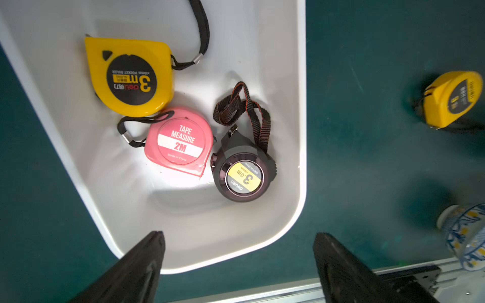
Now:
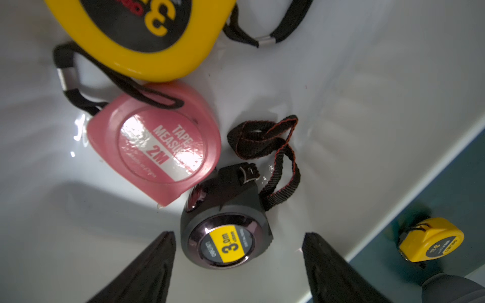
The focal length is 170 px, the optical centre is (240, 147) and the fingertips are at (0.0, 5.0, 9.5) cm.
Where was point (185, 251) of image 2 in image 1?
[225, 195]
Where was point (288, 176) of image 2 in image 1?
[261, 118]
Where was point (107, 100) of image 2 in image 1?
[146, 136]
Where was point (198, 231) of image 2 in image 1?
[221, 177]
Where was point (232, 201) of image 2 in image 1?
[227, 148]
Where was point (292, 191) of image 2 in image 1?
[269, 125]
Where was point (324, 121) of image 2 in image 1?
[264, 71]
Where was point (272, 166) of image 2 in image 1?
[249, 119]
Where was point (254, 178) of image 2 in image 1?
[235, 129]
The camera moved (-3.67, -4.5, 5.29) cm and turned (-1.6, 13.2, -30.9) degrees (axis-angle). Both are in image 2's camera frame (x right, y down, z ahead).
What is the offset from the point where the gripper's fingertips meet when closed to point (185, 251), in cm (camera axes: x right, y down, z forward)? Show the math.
Match in image 1: (225, 195)
Lens distortion: small
Corrected for the turn = (225, 195) rotated by (1.6, -13.2, 30.9) degrees = (163, 167)
Disparity in y = 167 - 251 = -84 px
Pixels from centre = 167 - 147 = 20 px
Depth = (focal length * move down - pixels from centre * move ahead) / disparity = (170 * (-4.5) - 20 * 5.29) / (-84) = (-765 - 105.8) / (-84) = -870.8 / (-84) = 10.4 cm
Right of the camera: about -3.4 cm
Down from the camera: about 6.0 cm
Offset = (right, down, depth) - fingertips = (-3.4, 6.0, 10.4) - (0.0, 5.0, 9.5) = (-3.4, 1.0, 0.9) cm
If I closed now, would that point be between the fingertips? maybe
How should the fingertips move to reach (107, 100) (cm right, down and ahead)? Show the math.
Match in image 1: (146, 136)
Lens distortion: small
Corrected for the turn = (146, 136) rotated by (1.6, -13.2, 30.9) degrees = (113, 63)
Disparity in y = 63 - 100 = -37 px
Pixels from centre = 63 - 147 = -84 px
Depth = (focal length * move down - pixels from centre * move ahead) / disparity = (170 * (-4.5) - (-84) * 5.29) / (-37) = (-765 - (-444.36)) / (-37) = -320.64 / (-37) = 8.7 cm
Right of the camera: about -6.8 cm
Down from the camera: about -2.2 cm
Offset = (right, down, depth) - fingertips = (-6.8, -2.2, 8.7) - (0.0, 5.0, 9.5) = (-6.8, -7.2, -0.8) cm
If I closed now, would that point be between the fingertips? no
